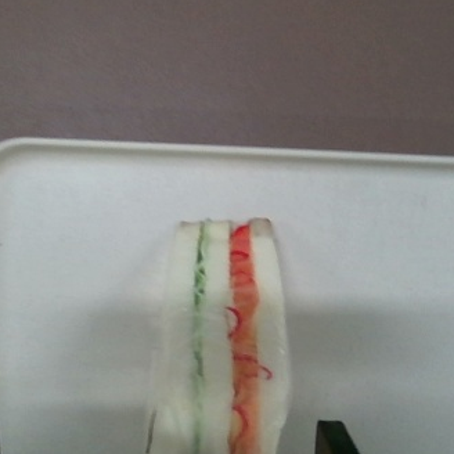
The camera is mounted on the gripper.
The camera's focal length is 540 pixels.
The sideways correction needed to align the end effector with the tray at (447, 276) is 140 mm right.
The approach depth from the fingertips to the tray at (447, 276) is about 117 mm.
The up/down move of the end effector in its own frame that lines it up with the tray at (447, 276) is 23 mm up.
